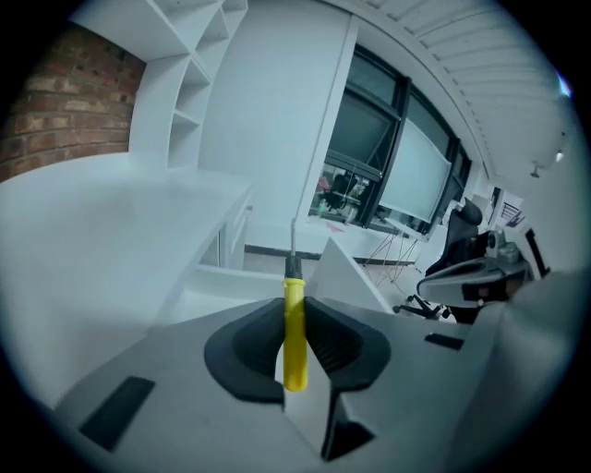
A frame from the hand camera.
How far is the spot at (278,230) from where the picture was taken, in feet?

About 4.0 ft

How much distance separates the camera from the spot at (321,157), in feet?

About 3.3 ft

delta depth the spot at (367,229) vs the spot at (303,190), in feet?

About 1.8 ft

distance camera the spot at (397,299)
Report lengths in feet.

About 4.0 ft

Say the depth of the spot at (378,154). Report lengths in feet.

About 4.4 ft

What distance separates the spot at (321,157) from the spot at (303,190), in feet?

About 1.0 ft

Please tell me the depth of the spot at (330,146) as seen from the camera. Report lengths in feet.

About 4.1 ft

